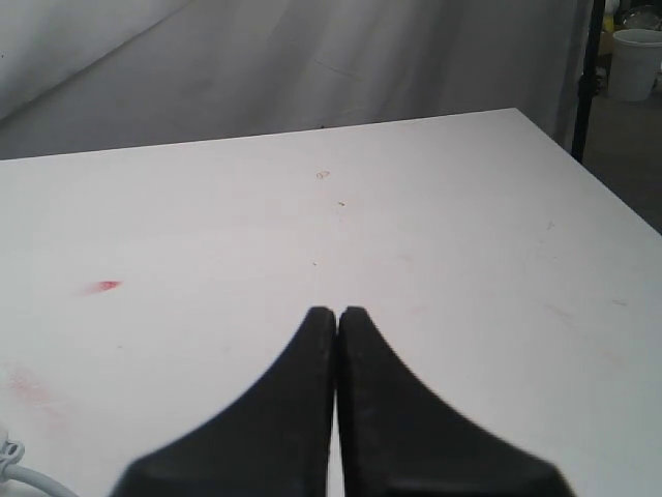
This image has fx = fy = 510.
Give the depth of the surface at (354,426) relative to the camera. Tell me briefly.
Depth: 72 mm.
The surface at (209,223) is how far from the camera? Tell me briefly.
Roughly 503 mm.
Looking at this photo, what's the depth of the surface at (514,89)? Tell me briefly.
Roughly 993 mm from the viewpoint.
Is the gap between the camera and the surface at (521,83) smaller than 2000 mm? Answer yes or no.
Yes
